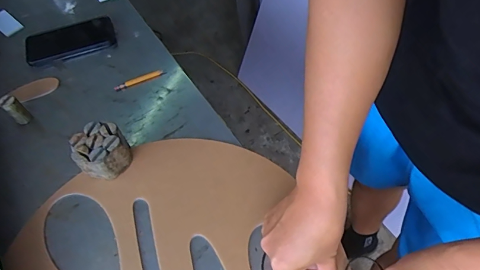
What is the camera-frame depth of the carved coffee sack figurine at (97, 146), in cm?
54.1
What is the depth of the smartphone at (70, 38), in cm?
69.9
